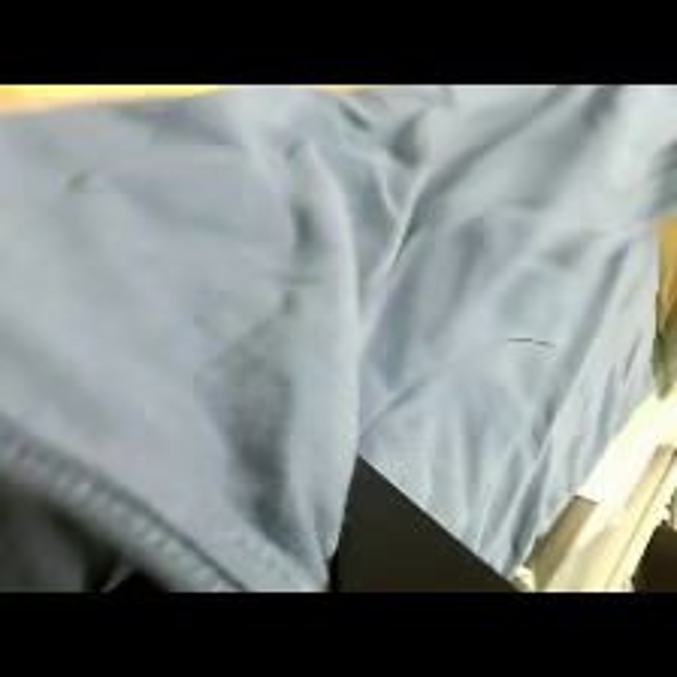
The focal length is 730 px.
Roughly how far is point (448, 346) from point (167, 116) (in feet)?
0.64

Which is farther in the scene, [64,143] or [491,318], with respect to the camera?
[491,318]

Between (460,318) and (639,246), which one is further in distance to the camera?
(639,246)

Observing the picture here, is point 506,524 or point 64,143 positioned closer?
point 64,143

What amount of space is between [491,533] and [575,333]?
0.532 feet

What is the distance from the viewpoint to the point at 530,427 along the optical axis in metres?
0.48

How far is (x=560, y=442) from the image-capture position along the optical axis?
1.728 ft

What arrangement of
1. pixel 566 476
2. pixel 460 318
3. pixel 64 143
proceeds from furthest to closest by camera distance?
pixel 566 476 > pixel 460 318 > pixel 64 143

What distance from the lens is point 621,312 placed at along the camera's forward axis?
0.60 meters

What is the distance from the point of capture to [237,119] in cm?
29.0

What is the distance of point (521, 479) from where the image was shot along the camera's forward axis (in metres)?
0.48

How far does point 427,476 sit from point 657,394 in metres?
0.53

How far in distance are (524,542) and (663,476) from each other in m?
0.43

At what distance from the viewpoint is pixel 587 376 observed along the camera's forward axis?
0.56 m

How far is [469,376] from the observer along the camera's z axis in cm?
41.1

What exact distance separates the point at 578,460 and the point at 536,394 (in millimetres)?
121

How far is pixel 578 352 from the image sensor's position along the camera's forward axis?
1.735ft

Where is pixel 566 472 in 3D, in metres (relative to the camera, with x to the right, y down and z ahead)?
(0.192, 0.094, 0.554)

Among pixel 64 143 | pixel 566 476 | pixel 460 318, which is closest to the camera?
pixel 64 143

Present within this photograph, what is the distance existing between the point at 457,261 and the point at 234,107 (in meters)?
0.16

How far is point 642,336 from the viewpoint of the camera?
2.198 feet

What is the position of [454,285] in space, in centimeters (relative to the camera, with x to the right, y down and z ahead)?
(7.5, -3.5, 39.2)

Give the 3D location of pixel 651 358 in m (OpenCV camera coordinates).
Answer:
(0.338, 0.008, 0.731)
